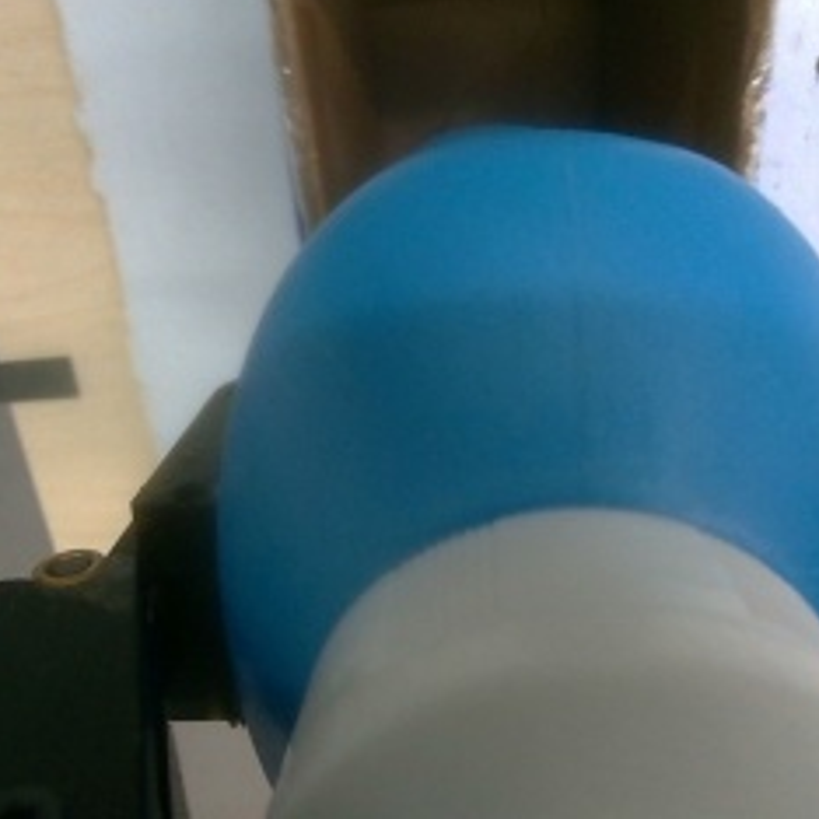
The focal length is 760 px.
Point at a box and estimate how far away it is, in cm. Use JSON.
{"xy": [421, 57], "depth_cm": 30.4}
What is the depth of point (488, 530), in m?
0.072
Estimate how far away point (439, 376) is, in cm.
7.7
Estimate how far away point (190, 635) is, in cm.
9.1
